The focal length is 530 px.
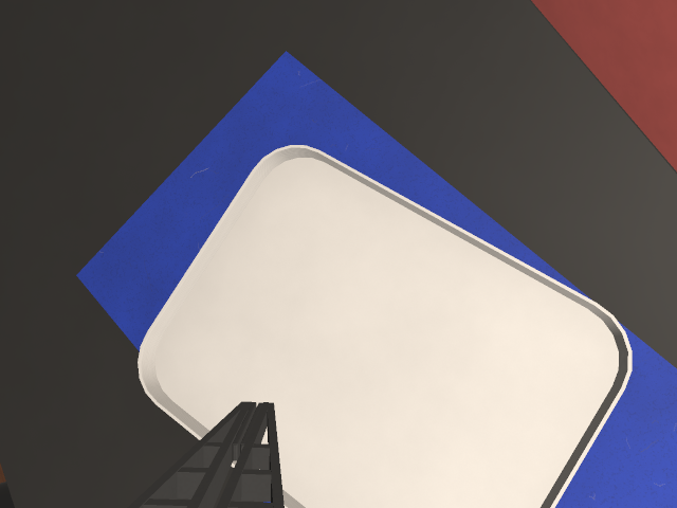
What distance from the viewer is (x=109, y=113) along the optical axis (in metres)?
0.463

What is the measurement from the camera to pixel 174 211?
0.427 m

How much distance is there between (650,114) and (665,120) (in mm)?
34

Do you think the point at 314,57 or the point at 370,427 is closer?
the point at 370,427

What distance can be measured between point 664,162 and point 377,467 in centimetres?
28.1

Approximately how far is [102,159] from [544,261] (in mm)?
367

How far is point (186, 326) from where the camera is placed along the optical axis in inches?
15.81

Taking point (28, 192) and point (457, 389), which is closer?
point (457, 389)

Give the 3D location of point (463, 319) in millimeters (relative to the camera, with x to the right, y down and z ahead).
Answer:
(85, 44, 358)

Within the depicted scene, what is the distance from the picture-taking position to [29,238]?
0.455 m

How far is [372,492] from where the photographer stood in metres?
0.349

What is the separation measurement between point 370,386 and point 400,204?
131mm

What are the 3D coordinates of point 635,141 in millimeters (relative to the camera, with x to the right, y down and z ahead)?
(203, -77, 361)

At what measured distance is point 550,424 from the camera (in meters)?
0.334

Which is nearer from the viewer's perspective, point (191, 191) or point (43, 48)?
point (191, 191)

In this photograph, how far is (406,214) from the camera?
0.381 meters

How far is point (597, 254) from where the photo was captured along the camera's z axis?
1.156 feet
